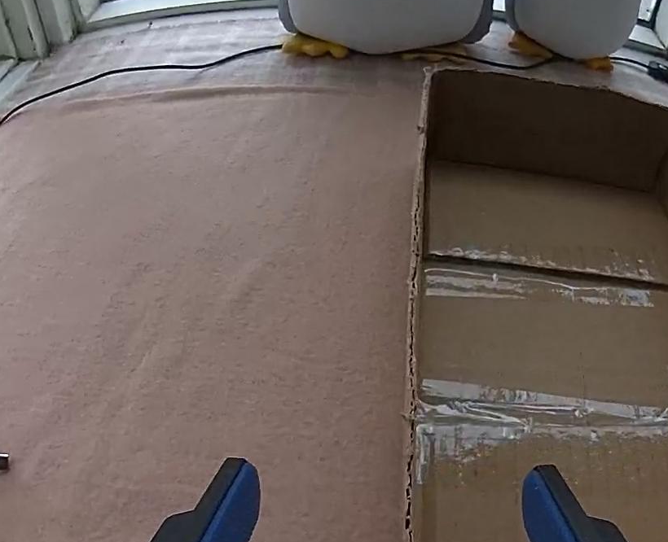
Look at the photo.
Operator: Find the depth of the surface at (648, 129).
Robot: 24.3 cm
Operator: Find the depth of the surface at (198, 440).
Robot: 19.8 cm
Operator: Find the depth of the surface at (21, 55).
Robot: 46.1 cm
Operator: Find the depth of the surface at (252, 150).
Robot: 31.7 cm
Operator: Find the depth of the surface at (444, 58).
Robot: 39.6 cm
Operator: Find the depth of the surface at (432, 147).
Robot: 27.7 cm
